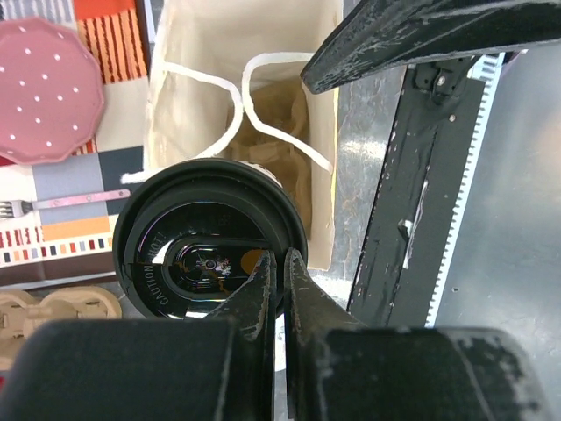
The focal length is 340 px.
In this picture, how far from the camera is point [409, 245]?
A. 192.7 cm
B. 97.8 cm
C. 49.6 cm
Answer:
C
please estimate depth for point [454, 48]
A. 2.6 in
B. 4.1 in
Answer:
B
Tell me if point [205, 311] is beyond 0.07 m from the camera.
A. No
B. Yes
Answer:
B
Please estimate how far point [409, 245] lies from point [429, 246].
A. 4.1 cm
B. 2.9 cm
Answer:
B
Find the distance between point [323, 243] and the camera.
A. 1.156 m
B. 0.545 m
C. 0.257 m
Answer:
C
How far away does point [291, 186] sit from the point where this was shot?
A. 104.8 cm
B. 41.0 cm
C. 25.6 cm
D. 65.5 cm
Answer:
B
